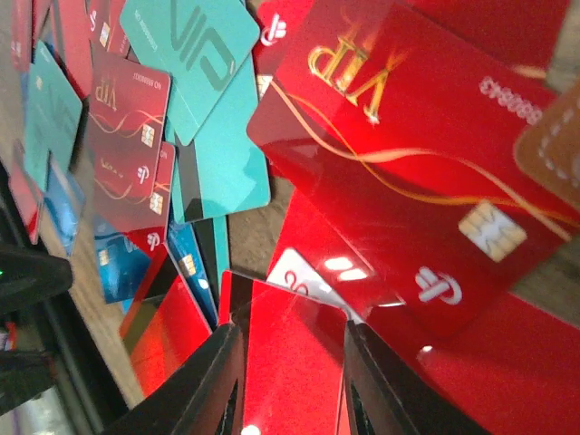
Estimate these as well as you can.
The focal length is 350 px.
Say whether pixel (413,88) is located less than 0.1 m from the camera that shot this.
Yes
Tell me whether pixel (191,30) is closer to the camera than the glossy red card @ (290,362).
No
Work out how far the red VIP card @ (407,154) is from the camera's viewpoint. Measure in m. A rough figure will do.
~0.09 m
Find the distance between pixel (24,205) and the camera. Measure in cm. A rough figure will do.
~31 cm
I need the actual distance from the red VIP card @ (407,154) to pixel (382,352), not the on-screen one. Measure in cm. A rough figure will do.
~5 cm
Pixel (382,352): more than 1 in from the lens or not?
Yes
